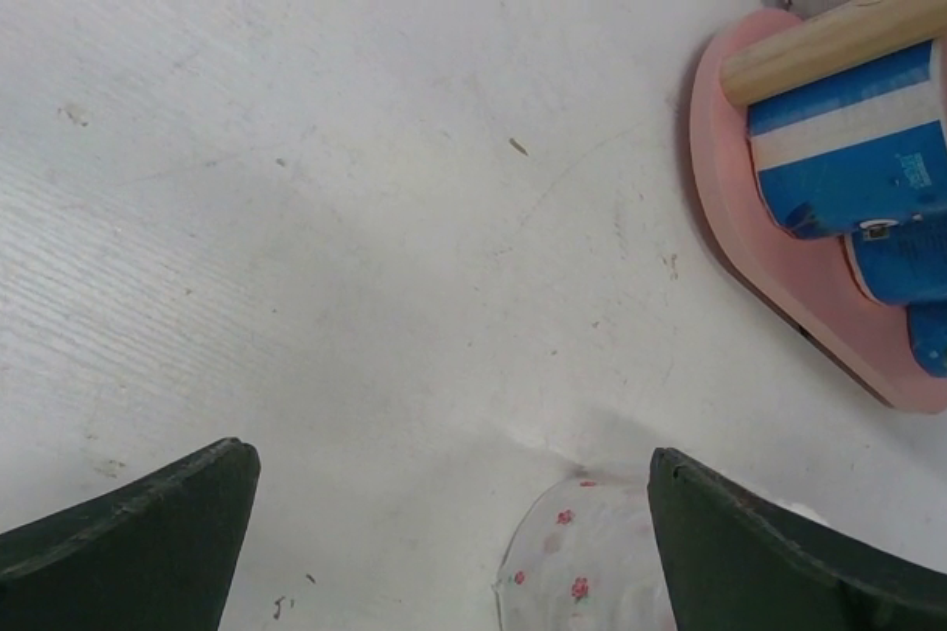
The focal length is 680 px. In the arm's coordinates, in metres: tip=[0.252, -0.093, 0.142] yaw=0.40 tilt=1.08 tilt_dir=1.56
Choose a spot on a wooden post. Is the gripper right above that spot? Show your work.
Wooden post: at (862, 30)
Spot straight below the gripper: (252, 440)
Offset right in the image: about 0.253 m
Offset up in the image: about 0.199 m
Image right, in the arm's axes = (cos(yaw), sin(yaw)) = (cos(0.40), sin(0.40)) = (0.921, 0.389)
Image up, in the arm's axes = (-sin(yaw), cos(yaw)) = (-0.389, 0.921)
Move = offset right * image right + offset up * image up = 0.253 * (0.921, 0.389) + 0.199 * (-0.389, 0.921) = (0.156, 0.282) m
Goal = tip + move = (0.252, -0.093) + (0.156, 0.282) = (0.408, 0.189) m
Distance to move = sqrt(0.156^2 + 0.282^2) = 0.322 m
Lined up (within 0.02 m)? 0.322 >= 0.02, so no
